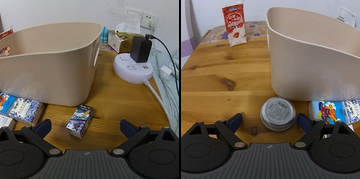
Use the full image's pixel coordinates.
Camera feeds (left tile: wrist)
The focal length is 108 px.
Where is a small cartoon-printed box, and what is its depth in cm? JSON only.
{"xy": [80, 121], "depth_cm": 15.6}
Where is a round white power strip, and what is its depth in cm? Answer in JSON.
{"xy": [133, 68], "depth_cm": 23.9}
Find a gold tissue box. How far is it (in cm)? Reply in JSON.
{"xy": [121, 41], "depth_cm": 31.6}
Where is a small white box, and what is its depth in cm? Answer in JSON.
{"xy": [2, 122], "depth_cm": 15.6}
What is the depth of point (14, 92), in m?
0.185
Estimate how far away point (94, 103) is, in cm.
20.8
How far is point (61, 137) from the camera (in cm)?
16.1
